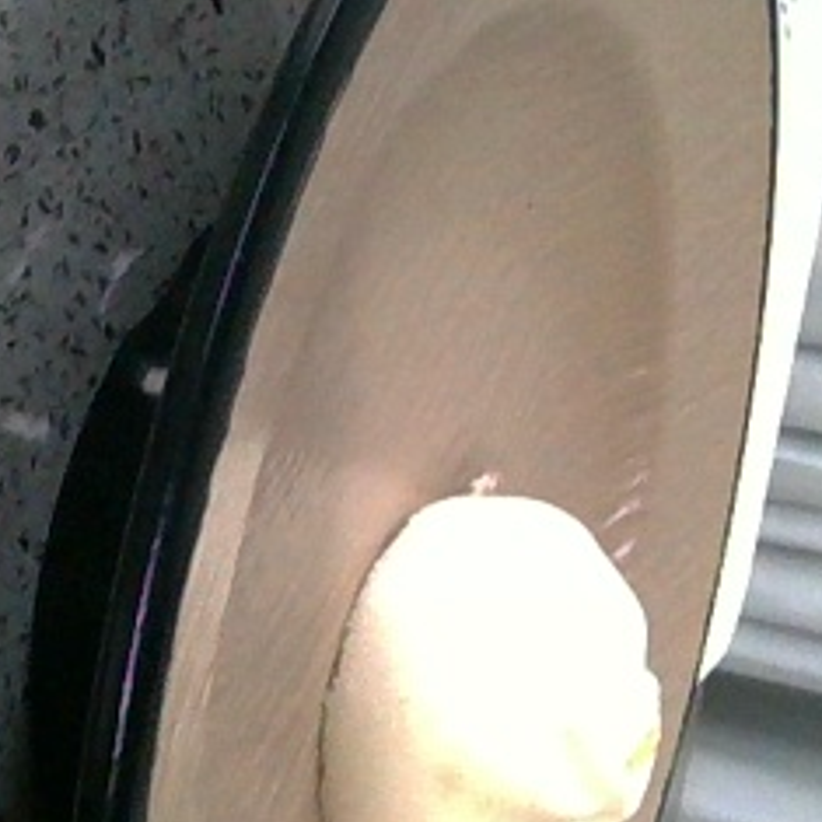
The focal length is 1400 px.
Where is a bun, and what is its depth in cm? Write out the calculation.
Pixel: (498, 683)
Edges: (338, 660), (655, 746)
Size in pixels = sqrt((655 - 338)**2 + (746 - 660)**2) = 328 px
Actual size ~ 4.4 cm
Distance from the camera = focal length * actual size / size in pixels = 1400 * 4.4 / 328 = 18.8 cm
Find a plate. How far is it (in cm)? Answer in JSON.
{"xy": [512, 183], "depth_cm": 20.0}
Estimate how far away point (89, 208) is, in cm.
15.7
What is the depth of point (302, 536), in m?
0.173
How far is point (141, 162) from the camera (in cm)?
16.5
